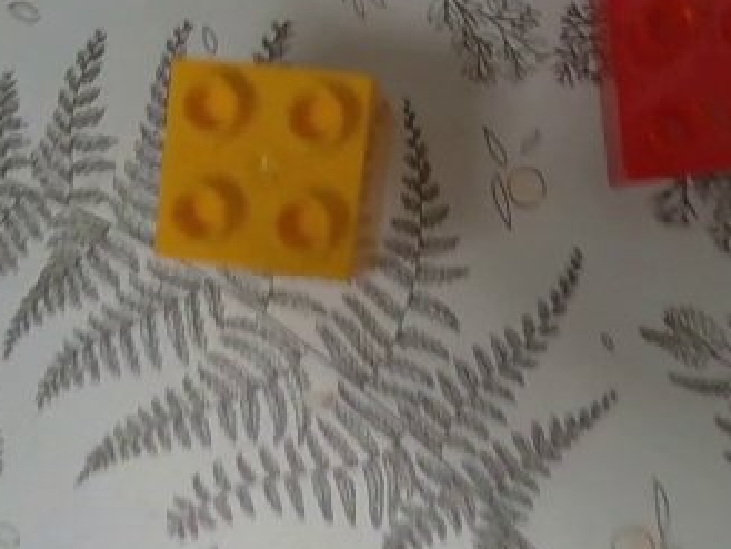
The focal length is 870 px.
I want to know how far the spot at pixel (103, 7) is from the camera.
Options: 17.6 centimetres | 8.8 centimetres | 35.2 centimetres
17.6 centimetres

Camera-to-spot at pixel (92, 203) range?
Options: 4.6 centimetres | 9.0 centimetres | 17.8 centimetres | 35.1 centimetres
17.8 centimetres

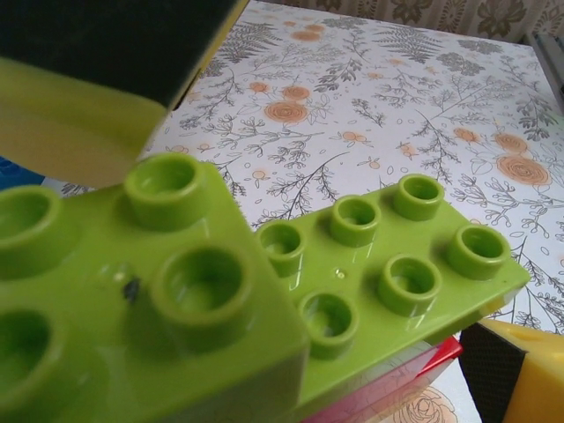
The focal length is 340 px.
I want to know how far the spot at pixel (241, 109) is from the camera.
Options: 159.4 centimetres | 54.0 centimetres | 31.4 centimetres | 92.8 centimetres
31.4 centimetres

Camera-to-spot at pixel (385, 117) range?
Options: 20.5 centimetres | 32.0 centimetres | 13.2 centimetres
32.0 centimetres

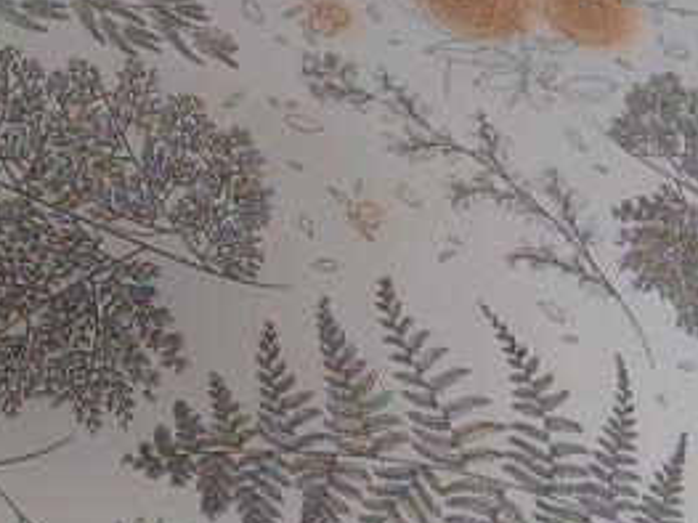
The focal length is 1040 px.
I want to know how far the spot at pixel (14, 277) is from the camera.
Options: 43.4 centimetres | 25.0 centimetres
25.0 centimetres

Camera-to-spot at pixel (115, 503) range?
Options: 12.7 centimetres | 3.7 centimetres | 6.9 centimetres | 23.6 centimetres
23.6 centimetres

